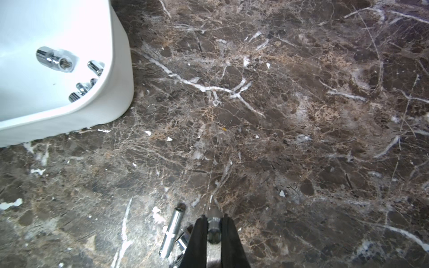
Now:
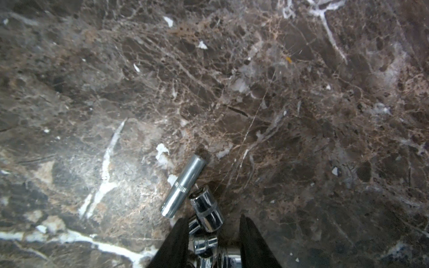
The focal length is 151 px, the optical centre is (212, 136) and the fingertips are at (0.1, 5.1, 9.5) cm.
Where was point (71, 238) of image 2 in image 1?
out of view
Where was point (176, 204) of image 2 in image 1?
[169, 247]
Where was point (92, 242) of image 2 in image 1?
out of view
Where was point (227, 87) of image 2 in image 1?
[189, 158]
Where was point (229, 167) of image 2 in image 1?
[201, 211]
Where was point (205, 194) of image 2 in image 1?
[185, 235]
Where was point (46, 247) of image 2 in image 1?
out of view
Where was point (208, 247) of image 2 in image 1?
out of view
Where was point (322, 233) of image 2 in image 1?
[288, 247]
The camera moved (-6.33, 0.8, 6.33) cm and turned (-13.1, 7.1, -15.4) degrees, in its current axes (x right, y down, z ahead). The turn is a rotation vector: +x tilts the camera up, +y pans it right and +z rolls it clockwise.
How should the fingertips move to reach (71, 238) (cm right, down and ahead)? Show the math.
Same point in image 1: out of view, so can't triangulate
Depth by eye ≈ 10.8 cm
Right of the camera ≈ -10.1 cm
Down from the camera ≈ 6.8 cm
Offset = (right, down, depth) - fingertips = (-10.1, 6.8, 10.8) - (0.1, 5.1, 9.5) = (-10.2, 1.7, 1.3) cm
Would closing now pinch that exact spot? no
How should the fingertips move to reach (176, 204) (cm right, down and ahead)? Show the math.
Same point in image 1: (169, 247)
Lens distortion: small
With the camera's turn undone = (169, 247) rotated by (13.1, -7.1, 15.4) degrees = (132, 189)
Parallax in x = 132 - 176 = -44 px
Pixels from centre = 132 - 212 = -80 px
Depth = (focal length · move right - pixels from centre · move ahead) / parallax = (151 · (-6.33) - (-80) · 6.33) / (-44) = (-955.83 - (-506.4)) / (-44) = -449.43 / (-44) = 10.2 cm
Right of the camera ≈ -2.4 cm
Down from the camera ≈ 4.2 cm
Offset = (right, down, depth) - fingertips = (-2.4, 4.2, 10.2) - (0.1, 5.1, 9.5) = (-2.5, -0.9, 0.7) cm
Would closing now pinch that exact spot? maybe
